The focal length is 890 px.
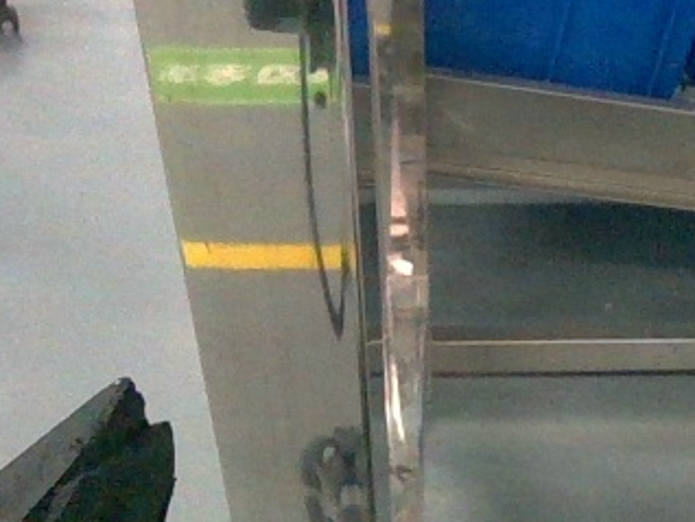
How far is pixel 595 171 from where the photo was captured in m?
0.83

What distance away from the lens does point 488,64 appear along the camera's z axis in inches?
32.50

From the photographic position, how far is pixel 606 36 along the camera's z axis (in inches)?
31.49

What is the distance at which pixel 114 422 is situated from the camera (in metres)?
0.09

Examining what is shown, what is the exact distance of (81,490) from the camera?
3.34 inches

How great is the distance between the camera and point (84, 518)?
0.09 metres

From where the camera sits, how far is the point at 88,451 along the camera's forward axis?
0.287 ft

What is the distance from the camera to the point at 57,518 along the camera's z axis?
8.1cm

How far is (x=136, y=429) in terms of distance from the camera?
97mm
